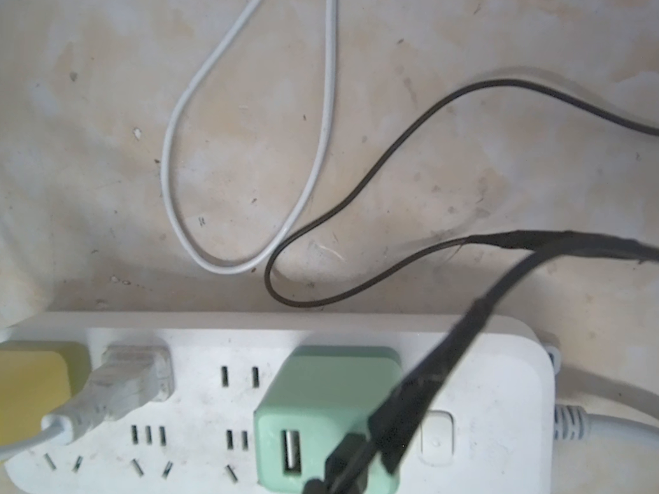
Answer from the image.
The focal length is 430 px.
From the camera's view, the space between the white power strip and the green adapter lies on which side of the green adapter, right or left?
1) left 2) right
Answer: 1
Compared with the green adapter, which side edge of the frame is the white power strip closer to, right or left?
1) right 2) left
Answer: 2
